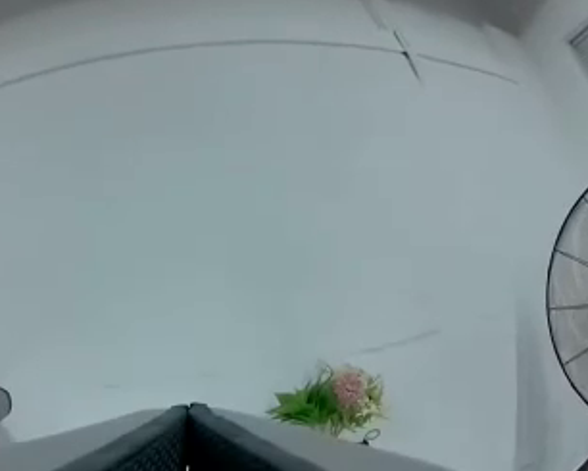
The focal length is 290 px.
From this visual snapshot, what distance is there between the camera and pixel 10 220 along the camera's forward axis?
56.5cm

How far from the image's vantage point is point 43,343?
0.524m

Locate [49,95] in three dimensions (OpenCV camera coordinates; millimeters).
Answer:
(-768, -508, 695)

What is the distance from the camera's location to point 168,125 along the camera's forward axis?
0.788 meters

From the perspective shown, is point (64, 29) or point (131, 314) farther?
point (64, 29)

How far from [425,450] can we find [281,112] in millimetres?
1135

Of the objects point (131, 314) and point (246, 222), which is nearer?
point (131, 314)

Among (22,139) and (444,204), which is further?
(444,204)

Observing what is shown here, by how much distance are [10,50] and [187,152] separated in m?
0.916

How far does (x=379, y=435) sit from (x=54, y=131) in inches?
52.56

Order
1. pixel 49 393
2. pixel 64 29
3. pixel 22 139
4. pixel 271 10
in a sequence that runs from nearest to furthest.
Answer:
pixel 49 393, pixel 22 139, pixel 64 29, pixel 271 10

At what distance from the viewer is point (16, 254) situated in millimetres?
551

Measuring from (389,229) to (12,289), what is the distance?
1.111 m

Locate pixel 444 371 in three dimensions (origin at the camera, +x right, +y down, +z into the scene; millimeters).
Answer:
(491, 402, 865)

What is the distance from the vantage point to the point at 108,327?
596 mm

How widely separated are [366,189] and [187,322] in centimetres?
65.4

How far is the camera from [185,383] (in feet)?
2.052

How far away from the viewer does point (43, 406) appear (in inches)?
18.87

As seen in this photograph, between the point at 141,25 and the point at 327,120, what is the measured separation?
0.772 meters

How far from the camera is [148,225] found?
695 mm

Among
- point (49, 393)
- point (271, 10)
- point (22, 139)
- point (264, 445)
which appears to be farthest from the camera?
point (271, 10)

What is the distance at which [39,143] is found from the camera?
2.123 feet

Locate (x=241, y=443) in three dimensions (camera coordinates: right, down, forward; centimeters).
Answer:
(-1.2, 6.0, 7.2)
